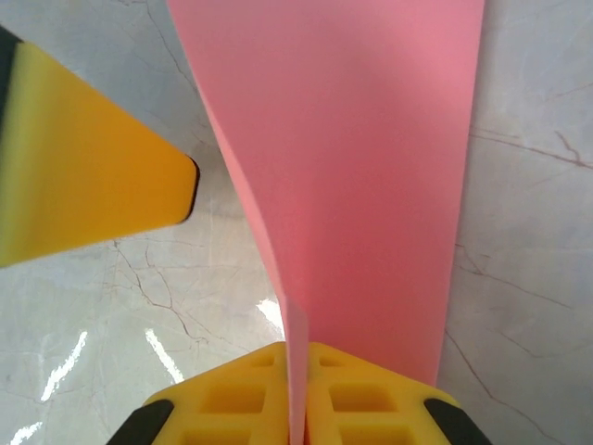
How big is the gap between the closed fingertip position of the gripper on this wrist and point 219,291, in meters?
0.04

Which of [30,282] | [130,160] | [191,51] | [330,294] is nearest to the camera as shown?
[130,160]

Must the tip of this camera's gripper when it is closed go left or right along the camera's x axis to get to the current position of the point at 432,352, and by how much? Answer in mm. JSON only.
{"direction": "right", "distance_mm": 30}

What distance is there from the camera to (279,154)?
0.345 ft

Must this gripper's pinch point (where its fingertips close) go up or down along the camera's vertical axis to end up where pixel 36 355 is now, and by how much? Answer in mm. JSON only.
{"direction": "down", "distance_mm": 25}

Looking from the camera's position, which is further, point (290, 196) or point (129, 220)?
point (290, 196)

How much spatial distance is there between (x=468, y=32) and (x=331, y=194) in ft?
0.16

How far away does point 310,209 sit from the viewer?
0.323ft

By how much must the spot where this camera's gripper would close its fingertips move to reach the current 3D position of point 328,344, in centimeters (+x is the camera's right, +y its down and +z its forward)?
(0.8, -0.5, -0.1)

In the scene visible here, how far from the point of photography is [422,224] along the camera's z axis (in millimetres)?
85

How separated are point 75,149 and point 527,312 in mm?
91

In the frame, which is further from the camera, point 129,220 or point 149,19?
point 149,19

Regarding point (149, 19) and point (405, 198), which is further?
point (149, 19)

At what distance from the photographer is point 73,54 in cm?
18.0

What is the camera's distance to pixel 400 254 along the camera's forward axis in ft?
0.28

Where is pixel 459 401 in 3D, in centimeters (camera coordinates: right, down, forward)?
(3.6, 3.9, 7.8)

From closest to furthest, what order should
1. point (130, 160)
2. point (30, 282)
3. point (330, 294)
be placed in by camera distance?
1. point (130, 160)
2. point (330, 294)
3. point (30, 282)

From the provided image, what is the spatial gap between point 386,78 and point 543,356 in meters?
0.07

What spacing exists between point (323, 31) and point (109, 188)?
2.89 inches

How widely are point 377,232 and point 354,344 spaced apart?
0.03 m

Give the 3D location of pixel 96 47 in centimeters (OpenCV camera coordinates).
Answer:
(-9.2, -8.3, 17.0)

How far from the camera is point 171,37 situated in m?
0.14

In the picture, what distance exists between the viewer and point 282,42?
0.360 ft

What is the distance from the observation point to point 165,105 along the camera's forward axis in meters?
0.14

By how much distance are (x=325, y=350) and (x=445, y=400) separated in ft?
0.09

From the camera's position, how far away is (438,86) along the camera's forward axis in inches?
3.40

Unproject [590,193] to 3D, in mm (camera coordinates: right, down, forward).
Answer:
(59, -6, 71)
